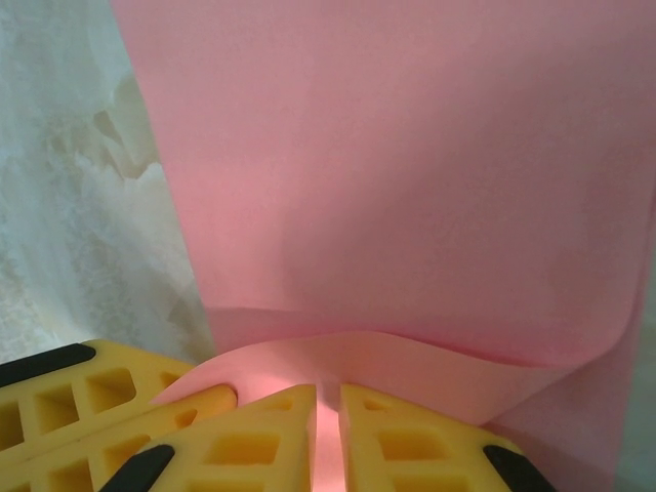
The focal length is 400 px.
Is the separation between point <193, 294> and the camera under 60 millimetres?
no
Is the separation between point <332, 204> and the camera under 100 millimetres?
yes
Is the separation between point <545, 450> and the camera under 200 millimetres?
yes
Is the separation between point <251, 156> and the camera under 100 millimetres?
yes
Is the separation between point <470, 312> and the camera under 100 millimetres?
yes
